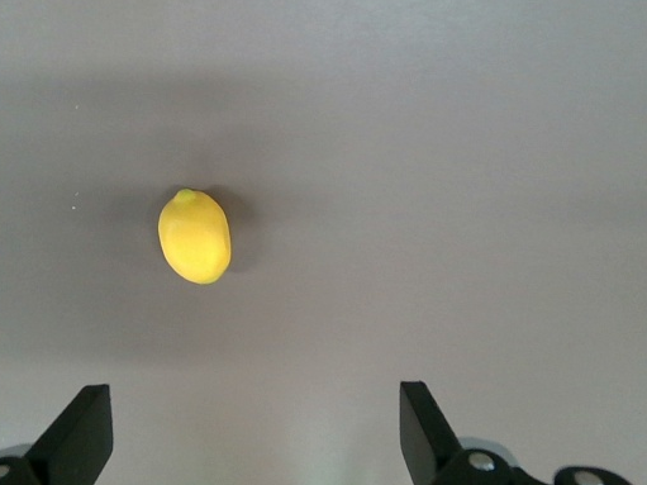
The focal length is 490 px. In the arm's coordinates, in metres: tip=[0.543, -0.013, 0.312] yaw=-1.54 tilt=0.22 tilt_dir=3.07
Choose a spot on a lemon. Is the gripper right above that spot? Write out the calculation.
Lemon: pixel (193, 224)
Where the gripper would land: (279, 168)
Error right in the image: about -0.074 m
Error up in the image: about -0.038 m
Image right, in the arm's axes = (cos(yaw), sin(yaw)) = (cos(-1.54), sin(-1.54)) = (0.031, -1.000)
Image up, in the arm's axes = (-sin(yaw), cos(yaw)) = (1.000, 0.031)
Move = error right * image right + error up * image up = -0.074 * (0.031, -1.000) + (-0.038) * (1.000, 0.031) = (-0.040, 0.073) m
Goal = tip + move = (0.543, -0.013) + (-0.040, 0.073) = (0.503, 0.060) m
Distance to move = sqrt((-0.040)^2 + 0.073^2) = 0.083 m
Lined up (within 0.02 m)? 0.083 >= 0.02, so no
